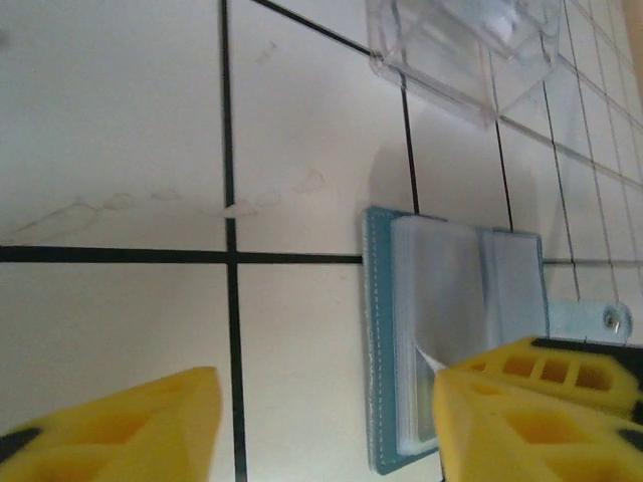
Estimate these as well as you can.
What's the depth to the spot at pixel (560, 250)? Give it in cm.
Around 30.3 cm.

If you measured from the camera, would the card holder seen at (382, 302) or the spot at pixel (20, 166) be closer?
Going with the spot at pixel (20, 166).

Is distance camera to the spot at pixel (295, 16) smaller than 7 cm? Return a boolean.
False

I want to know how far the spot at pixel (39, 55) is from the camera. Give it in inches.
Roughly 4.0 in from the viewpoint.

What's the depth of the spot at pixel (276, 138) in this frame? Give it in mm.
Close to 146 mm.

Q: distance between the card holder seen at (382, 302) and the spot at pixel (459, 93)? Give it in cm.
~14.7 cm

